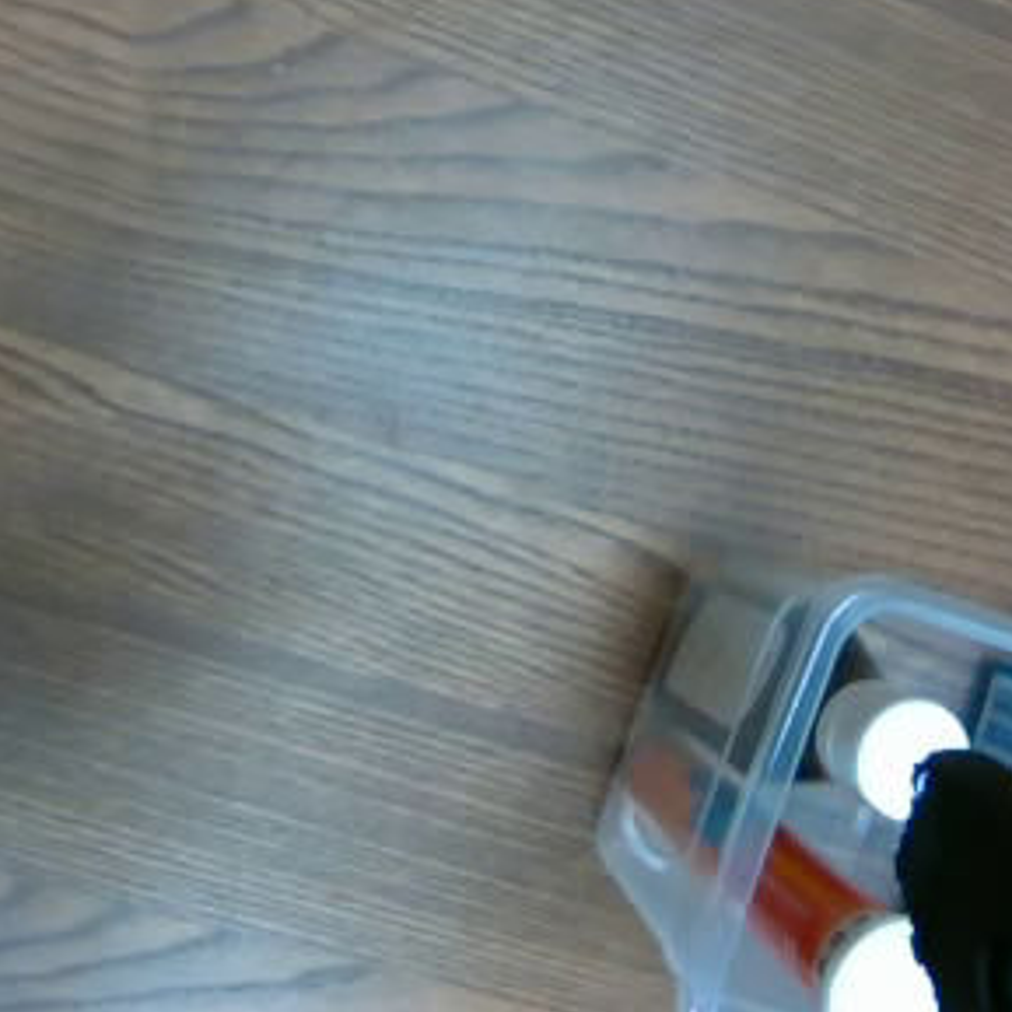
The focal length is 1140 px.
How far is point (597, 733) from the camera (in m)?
0.378
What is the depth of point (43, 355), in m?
0.347
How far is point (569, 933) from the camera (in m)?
0.378
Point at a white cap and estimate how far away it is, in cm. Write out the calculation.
Position in the image: (880, 733)
Edge pixels: (846, 783), (919, 698)
Apparent size = sqrt((919 - 846)^2 + (783 - 698)^2) = 112 px
Actual size ≈ 2.7 cm
Depth = focal length * actual size / apparent size = 1140 * 2.7 / 112 = 27.5 cm
